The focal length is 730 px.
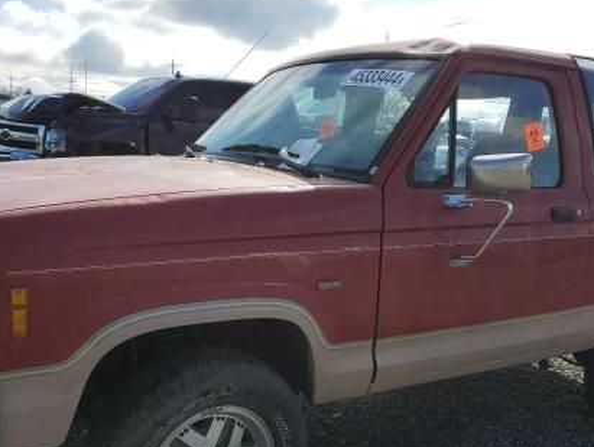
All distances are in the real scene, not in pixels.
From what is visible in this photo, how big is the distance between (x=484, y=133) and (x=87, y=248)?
200cm

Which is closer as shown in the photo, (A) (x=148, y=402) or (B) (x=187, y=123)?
(A) (x=148, y=402)

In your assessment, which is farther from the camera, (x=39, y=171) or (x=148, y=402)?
(x=39, y=171)

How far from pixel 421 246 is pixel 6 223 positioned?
165 cm

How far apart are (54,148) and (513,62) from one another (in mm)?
6499

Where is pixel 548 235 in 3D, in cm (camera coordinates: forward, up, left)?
(357, -6, -124)

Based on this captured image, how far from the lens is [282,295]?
2.77m

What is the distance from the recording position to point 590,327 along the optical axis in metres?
3.90

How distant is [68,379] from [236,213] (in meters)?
0.82

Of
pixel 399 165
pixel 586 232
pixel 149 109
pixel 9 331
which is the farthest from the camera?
pixel 149 109

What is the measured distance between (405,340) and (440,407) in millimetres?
1537

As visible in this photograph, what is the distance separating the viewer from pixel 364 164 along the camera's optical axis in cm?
315

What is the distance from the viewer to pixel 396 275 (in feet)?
10.1

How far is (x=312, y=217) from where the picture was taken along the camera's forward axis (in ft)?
9.39

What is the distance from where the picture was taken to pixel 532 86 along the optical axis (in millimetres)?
3722

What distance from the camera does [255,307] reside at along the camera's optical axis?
8.82 ft

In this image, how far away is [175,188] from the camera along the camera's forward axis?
2.80 m

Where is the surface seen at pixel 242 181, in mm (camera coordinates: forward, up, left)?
(3015, 169, 223)

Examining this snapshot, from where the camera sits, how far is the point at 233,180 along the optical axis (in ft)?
9.99

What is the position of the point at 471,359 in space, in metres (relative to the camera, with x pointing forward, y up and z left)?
(3.48, -0.65, -0.84)

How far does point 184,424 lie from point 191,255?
65 cm

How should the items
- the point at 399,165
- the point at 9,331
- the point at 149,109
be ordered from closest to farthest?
the point at 9,331 → the point at 399,165 → the point at 149,109

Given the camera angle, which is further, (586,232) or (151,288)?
(586,232)
